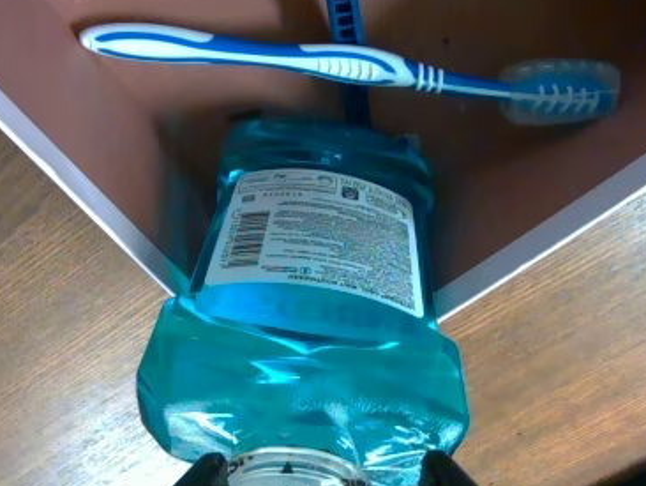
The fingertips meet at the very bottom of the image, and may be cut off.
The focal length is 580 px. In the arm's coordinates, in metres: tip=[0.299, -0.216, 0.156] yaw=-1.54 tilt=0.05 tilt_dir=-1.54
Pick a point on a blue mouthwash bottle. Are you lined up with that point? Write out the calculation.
Blue mouthwash bottle: at (302, 296)
Going straight down, the gripper lands at: (317, 351)
Error right in the picture ≈ -0.004 m
Error up in the picture ≈ 0.008 m
Picture right, in the arm's axes = (cos(yaw), sin(yaw)) = (cos(-1.54), sin(-1.54)) = (0.031, -1.000)
Picture up, in the arm's axes = (-sin(yaw), cos(yaw)) = (1.000, 0.031)
Move = error right × picture right + error up × picture up = -0.004 × (0.031, -1.000) + 0.008 × (1.000, 0.031) = (0.008, 0.004) m
Goal = tip + move = (0.299, -0.216) + (0.008, 0.004) = (0.307, -0.212) m
Distance to move = √(0.008² + 0.004²) = 0.009 m
Lined up (within 0.02 m)? 0.009 < 0.02, so yes
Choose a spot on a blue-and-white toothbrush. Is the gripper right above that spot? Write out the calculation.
Blue-and-white toothbrush: at (345, 66)
Going straight down, the gripper lands at: (317, 351)
Error right in the picture ≈ 0.012 m
Error up in the picture ≈ 0.051 m
Picture right, in the arm's axes = (cos(yaw), sin(yaw)) = (cos(-1.54), sin(-1.54)) = (0.031, -1.000)
Picture up, in the arm's axes = (-sin(yaw), cos(yaw)) = (1.000, 0.031)
Move = error right × picture right + error up × picture up = 0.012 × (0.031, -1.000) + 0.051 × (1.000, 0.031) = (0.051, -0.010) m
Goal = tip + move = (0.299, -0.216) + (0.051, -0.010) = (0.350, -0.226) m
Distance to move = √(0.051² + (-0.010)²) = 0.052 m
Lined up (within 0.02 m)? 0.052 ≥ 0.02, so no
